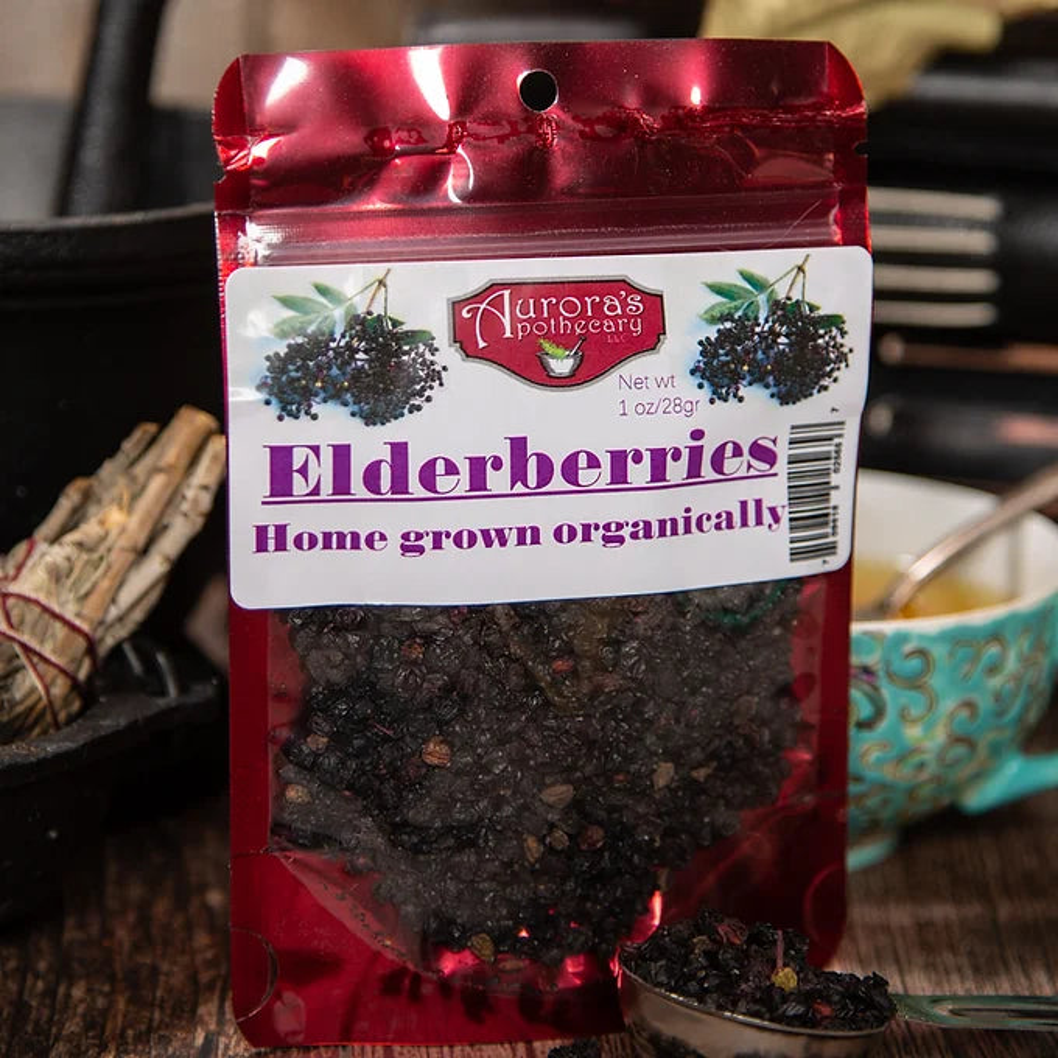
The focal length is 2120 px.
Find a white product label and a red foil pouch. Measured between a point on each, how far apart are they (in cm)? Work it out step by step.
White product label: pixel (543, 425), depth: about 33.6 cm
Red foil pouch: pixel (534, 515), depth: about 33.8 cm
Gap across the image: about 1.4 cm
Depth gap = 33.8 - 33.6 = 0.2 cm
Straight-line distance = sqrt(gap across the image^2 + depth gap^2) = sqrt(1.4^2 + 0.2^2) = 1.4 cm
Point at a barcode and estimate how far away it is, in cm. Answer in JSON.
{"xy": [812, 489], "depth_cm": 35.2}
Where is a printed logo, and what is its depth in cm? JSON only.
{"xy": [559, 327], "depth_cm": 33.6}
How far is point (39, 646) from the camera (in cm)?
36.0
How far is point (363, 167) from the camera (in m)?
0.335
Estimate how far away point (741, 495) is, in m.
0.347
